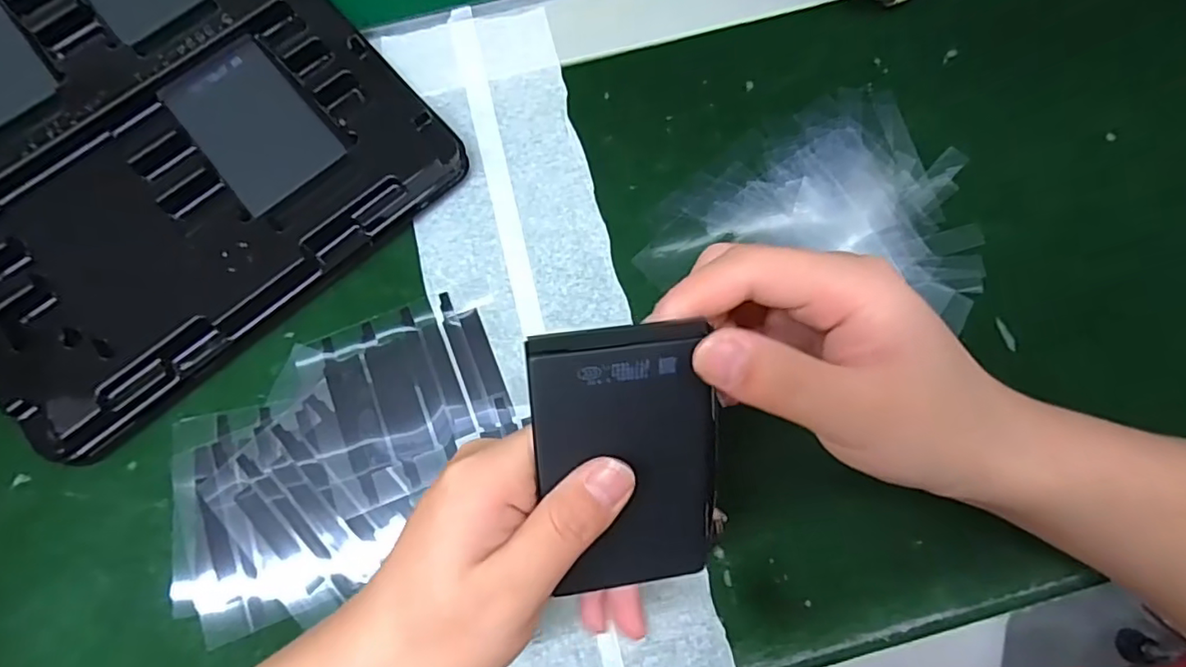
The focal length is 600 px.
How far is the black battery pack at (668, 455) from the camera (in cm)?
18.6
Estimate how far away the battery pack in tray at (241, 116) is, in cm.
28.6
